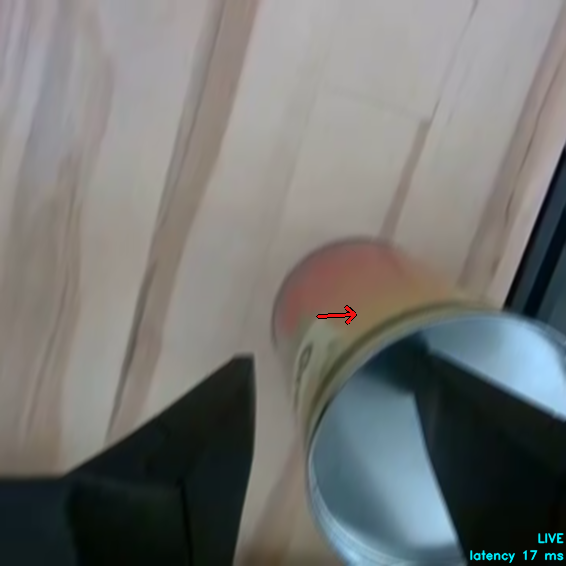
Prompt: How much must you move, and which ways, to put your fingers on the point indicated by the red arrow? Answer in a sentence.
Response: The point indicated by the red arrow is 0.2 inches right, 0.4 inches up and 0.5 inches forward.

